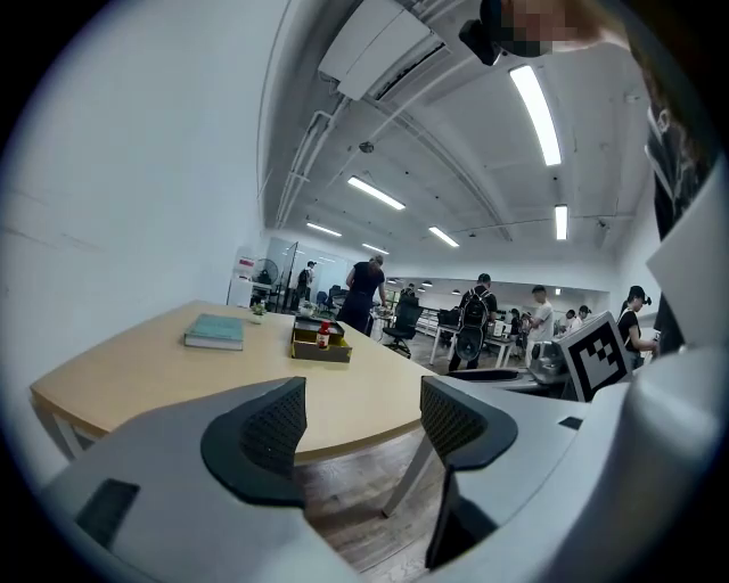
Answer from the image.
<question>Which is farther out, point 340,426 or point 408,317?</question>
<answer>The farther one is point 408,317.</answer>
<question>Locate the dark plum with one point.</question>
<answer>The camera can't see the dark plum from here.</answer>
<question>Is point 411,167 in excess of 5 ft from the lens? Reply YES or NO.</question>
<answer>YES</answer>
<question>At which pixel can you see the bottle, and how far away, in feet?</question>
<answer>324,335, 2 ft</answer>
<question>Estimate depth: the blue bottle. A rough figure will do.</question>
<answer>No blue bottle in view, so I can't say.</answer>
